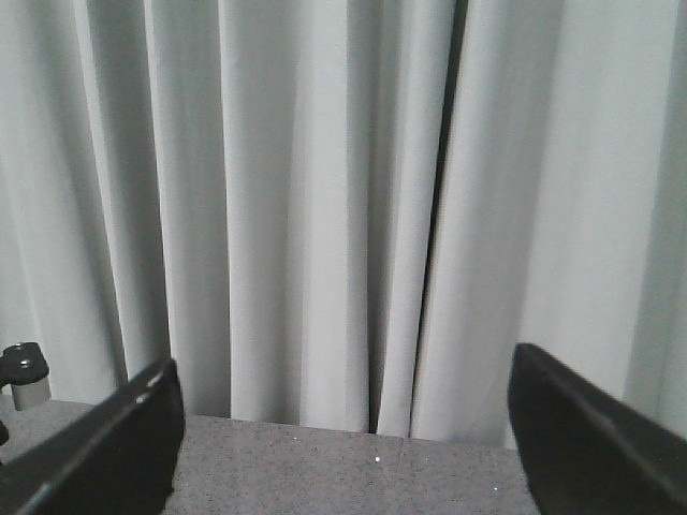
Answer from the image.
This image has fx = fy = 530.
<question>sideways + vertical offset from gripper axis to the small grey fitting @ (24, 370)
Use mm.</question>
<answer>left by 231 millimeters, down by 147 millimeters</answer>
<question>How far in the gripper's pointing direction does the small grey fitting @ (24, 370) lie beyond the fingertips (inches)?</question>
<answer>8.9 inches</answer>
